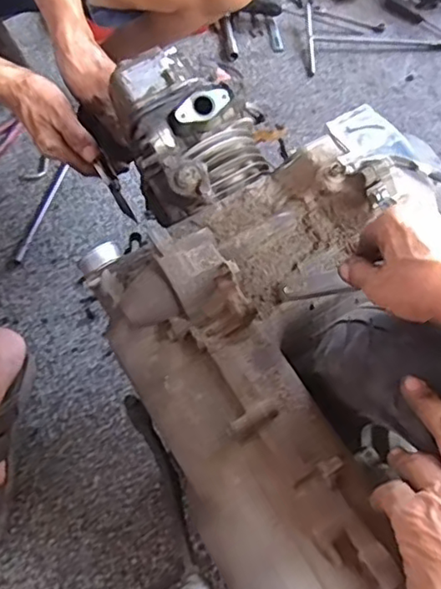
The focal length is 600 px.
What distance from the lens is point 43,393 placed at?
785 millimetres

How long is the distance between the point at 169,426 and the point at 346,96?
2.609ft

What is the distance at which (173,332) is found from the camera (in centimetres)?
49.5

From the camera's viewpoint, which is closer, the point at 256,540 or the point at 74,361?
the point at 256,540

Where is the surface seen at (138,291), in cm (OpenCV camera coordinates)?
(-6.6, -0.3, 49.1)

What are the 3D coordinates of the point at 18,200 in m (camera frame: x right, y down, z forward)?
(-0.314, -0.150, 0.955)

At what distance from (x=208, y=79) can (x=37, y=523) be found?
518mm

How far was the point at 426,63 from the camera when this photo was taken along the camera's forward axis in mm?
1107

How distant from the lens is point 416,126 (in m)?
1.022

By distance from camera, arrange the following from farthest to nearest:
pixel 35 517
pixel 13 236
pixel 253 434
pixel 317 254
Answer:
pixel 13 236 > pixel 35 517 > pixel 317 254 > pixel 253 434

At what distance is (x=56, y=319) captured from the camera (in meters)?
0.839

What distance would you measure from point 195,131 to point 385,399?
1.082ft

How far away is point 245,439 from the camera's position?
462 mm

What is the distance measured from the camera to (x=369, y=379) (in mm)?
408

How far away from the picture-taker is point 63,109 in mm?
657

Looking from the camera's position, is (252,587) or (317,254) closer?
(252,587)

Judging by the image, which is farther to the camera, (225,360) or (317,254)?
(317,254)

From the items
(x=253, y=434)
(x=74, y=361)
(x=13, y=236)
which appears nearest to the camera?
(x=253, y=434)

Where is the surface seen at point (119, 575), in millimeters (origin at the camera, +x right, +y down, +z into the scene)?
(-106, 297, 678)

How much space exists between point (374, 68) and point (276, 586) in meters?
0.962

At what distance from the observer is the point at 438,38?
113.8 cm

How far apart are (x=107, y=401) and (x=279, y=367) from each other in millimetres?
350

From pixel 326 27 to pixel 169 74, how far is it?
0.721 metres
